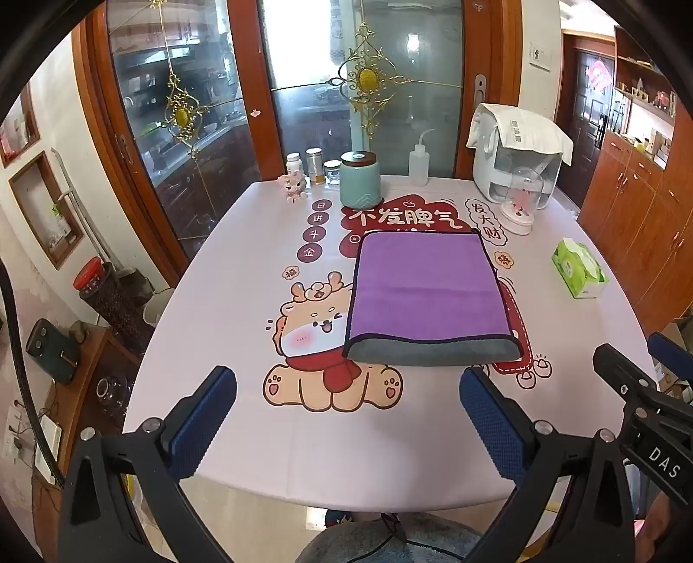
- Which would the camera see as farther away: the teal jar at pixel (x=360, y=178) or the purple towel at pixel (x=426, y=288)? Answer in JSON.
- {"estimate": "teal jar"}
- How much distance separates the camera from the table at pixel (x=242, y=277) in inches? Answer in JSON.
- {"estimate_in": 21}
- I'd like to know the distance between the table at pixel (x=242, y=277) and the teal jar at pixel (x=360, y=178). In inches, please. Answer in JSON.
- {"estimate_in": 14}
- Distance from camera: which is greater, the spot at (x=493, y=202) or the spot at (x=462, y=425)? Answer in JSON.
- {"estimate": "spot at (x=493, y=202)"}
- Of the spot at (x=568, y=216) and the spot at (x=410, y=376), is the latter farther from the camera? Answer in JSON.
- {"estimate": false}
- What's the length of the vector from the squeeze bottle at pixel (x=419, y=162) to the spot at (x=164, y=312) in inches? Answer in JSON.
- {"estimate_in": 31}
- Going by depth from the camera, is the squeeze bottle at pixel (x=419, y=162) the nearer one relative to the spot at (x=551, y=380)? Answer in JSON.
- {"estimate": false}
